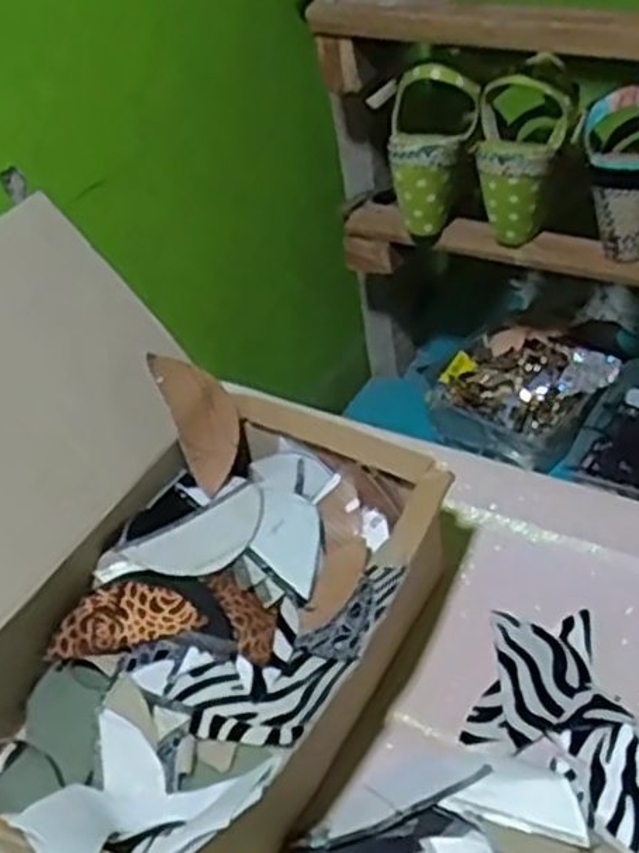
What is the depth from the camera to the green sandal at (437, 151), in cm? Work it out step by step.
Edge pixels: (444, 63), (413, 237)
Physical size parallel to the image plane ≈ 15.4 cm
Size in the image = sqrt((444 - 413)^2 + (237 - 63)^2) = 177 px
Focal length ≈ 960 px
Distance = focal length * physical size / size in the image = 960 * 15.4 / 177 = 83.5 cm
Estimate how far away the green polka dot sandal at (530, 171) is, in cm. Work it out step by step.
Edge pixels: (549, 83), (499, 244)
Physical size parallel to the image plane ≈ 14.4 cm
Size in the image = sqrt((549 - 499)^2 + (244 - 83)^2) = 169 px
Distance = focal length * physical size / size in the image = 960 * 14.4 / 169 = 81.8 cm
